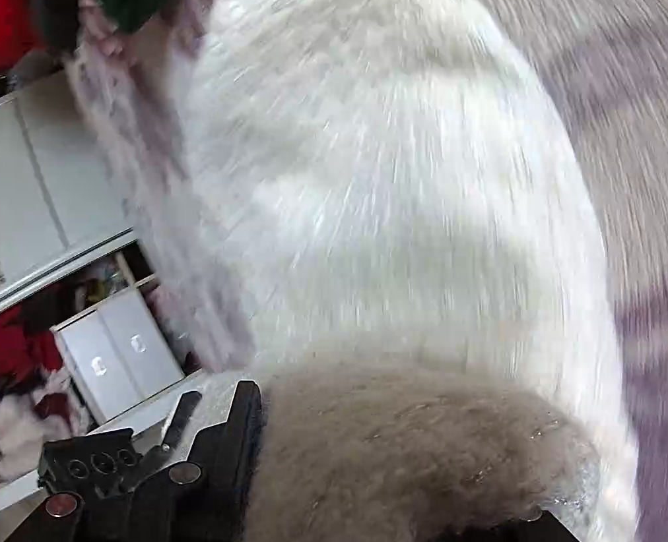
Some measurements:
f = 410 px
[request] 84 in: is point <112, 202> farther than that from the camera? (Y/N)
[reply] N
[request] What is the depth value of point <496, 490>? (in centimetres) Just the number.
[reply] 7.3
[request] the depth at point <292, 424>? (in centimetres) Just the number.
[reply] 9.8
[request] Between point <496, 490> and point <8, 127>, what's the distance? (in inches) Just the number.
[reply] 69.9
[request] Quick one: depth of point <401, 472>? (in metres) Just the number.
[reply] 0.078
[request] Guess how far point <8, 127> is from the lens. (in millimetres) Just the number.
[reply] 1147
